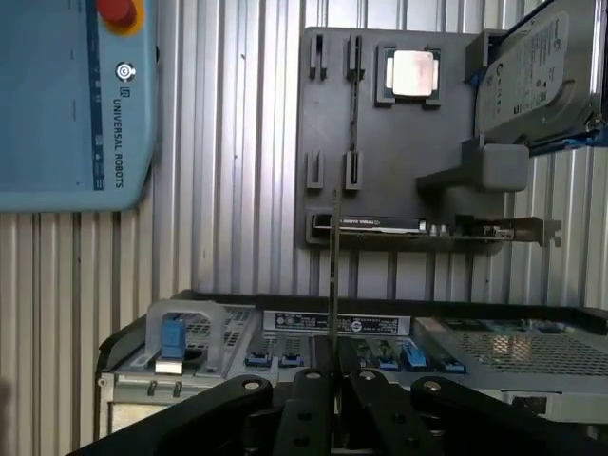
camera depth of the blue teach pendant at (66, 95) ... 0.334 metres
the processor at (413, 74) or the hard drive at (532, 76) in front ... The hard drive
depth order the surface at (469, 109) vs the expansion card at (427, 226) - farther ... The surface at (469, 109)
measured depth of the surface at (20, 36) ... 0.333 metres
sensor-to-plate at (328, 142) distance ... 0.365 metres
farther from camera (the surface at (139, 251) vs the surface at (504, 344)) ... The surface at (139, 251)
